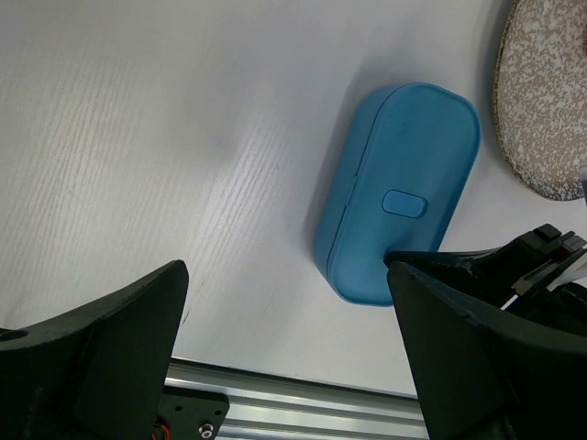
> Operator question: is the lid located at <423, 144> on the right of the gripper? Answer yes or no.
Yes
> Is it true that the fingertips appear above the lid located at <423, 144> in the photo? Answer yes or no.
No.
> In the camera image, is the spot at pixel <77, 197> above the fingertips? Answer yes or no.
Yes.
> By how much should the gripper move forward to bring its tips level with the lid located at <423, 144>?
5.9 in from the fingertips.
